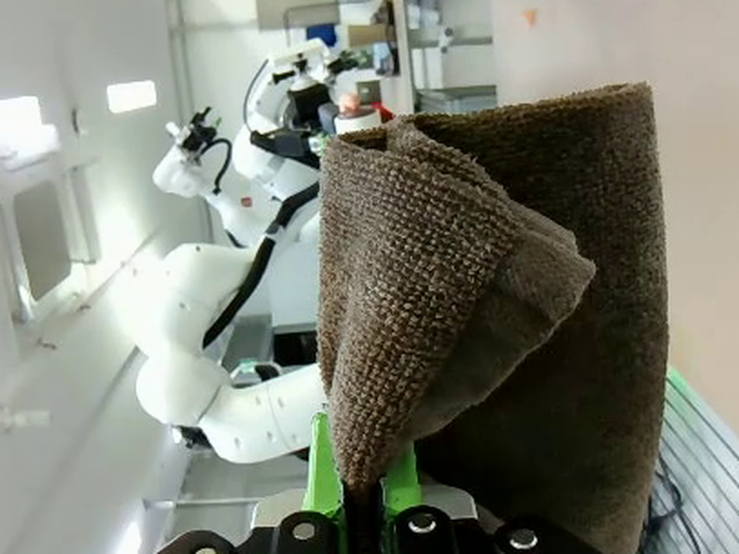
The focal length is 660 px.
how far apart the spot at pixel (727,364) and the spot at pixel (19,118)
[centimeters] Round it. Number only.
320

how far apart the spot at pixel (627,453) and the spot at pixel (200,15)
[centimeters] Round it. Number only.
571

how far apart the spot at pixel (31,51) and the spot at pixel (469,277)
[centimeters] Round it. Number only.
359

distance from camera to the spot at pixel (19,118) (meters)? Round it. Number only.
2.83

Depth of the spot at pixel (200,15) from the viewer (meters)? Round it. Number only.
5.18

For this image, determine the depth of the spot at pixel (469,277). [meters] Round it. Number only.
0.11

